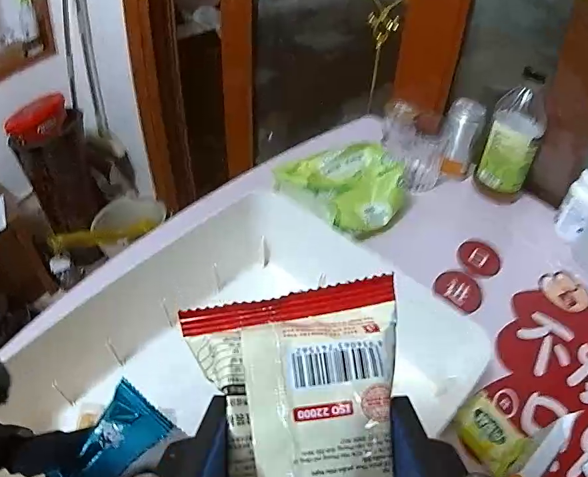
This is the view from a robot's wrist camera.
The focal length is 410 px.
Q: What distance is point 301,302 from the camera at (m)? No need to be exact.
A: About 0.12m.
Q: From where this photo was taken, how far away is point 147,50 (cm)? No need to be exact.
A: Maybe 99cm.
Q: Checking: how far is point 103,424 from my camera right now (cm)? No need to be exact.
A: 17cm.
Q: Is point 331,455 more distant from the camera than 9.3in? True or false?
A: false
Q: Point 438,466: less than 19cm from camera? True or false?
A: true
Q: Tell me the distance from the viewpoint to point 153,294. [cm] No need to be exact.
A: It's roughly 33cm from the lens.
